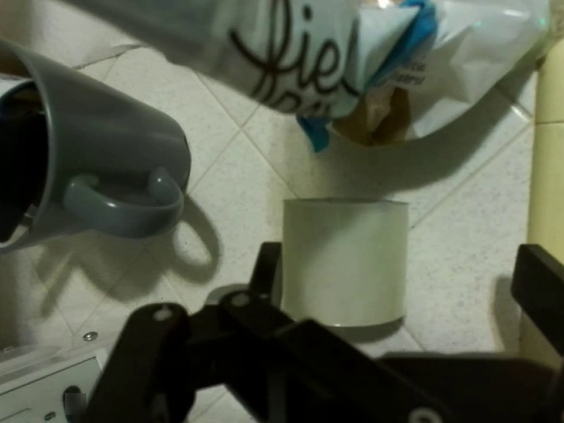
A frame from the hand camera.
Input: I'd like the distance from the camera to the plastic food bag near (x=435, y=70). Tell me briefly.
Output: 14.6 cm from the camera.
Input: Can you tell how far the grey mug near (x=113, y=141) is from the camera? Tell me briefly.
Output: Around 21.8 cm.
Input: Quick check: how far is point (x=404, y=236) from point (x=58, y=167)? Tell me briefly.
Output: Best guess: 15.5 cm.
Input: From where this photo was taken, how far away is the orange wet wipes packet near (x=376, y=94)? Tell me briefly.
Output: The camera can't see the orange wet wipes packet from here.
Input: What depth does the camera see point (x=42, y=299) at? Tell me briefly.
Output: About 37.1 cm from the camera.
